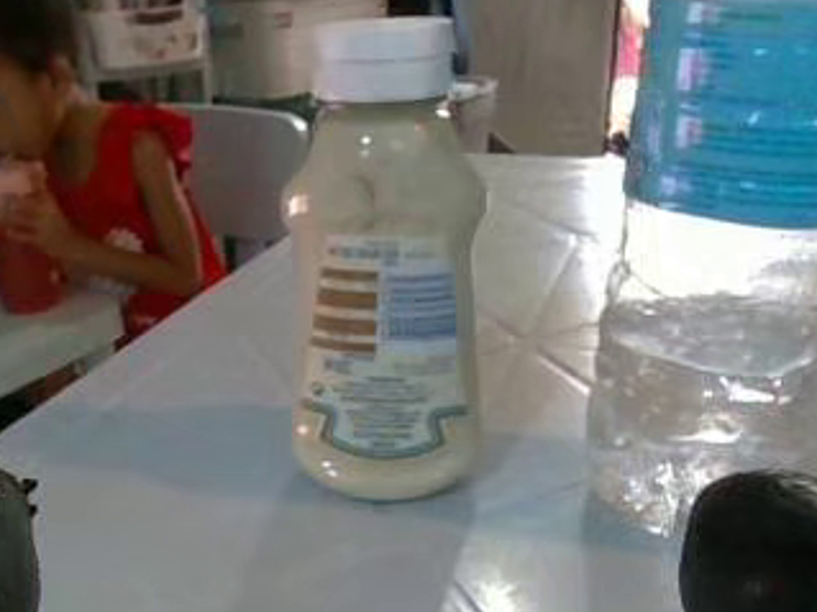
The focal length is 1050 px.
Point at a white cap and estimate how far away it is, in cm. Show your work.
Location: (370, 60)
Endpoints: (318, 60), (449, 60)
Span in the image = 449 − 318 = 131 px
Real span ≈ 3.6 cm
Depth = focal length × real span / span in the image = 1050 × 3.6 / 131 = 28.9 cm
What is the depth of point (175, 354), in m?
0.455
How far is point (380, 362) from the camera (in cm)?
31.1
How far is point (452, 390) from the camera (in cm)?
31.9
